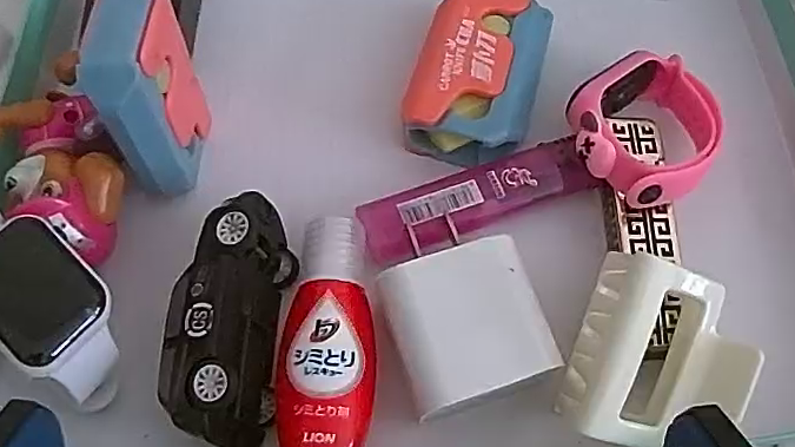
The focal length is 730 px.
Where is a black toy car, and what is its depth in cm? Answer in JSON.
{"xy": [222, 326], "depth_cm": 19.2}
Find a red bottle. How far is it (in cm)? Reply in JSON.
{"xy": [328, 349], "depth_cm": 19.7}
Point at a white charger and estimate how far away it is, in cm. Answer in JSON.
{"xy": [469, 326], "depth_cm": 19.2}
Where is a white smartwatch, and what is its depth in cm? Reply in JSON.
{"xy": [33, 296], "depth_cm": 17.8}
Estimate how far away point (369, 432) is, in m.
0.205
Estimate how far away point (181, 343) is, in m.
0.191
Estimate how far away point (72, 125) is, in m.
0.228
